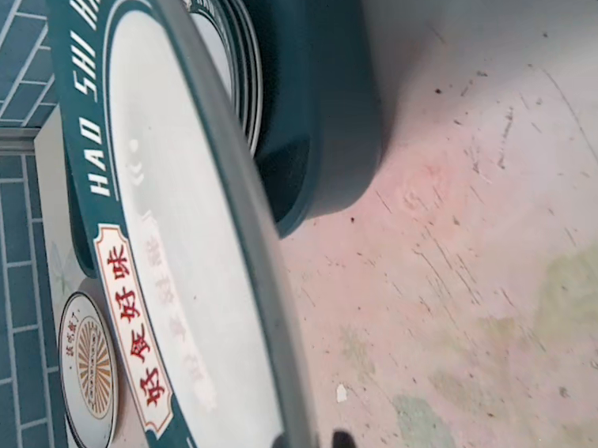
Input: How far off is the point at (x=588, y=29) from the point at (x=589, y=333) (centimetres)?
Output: Estimated: 12.5 centimetres.
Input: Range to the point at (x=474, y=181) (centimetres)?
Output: Depth: 27.5 centimetres.
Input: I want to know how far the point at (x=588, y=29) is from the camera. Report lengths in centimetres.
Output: The camera is 22.7 centimetres from the point at (x=588, y=29).
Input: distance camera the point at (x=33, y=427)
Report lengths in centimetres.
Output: Its depth is about 81.0 centimetres.
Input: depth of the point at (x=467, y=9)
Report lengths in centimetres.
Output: The camera is 26.7 centimetres from the point at (x=467, y=9).
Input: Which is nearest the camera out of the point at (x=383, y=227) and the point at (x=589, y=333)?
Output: I'd say the point at (x=589, y=333).
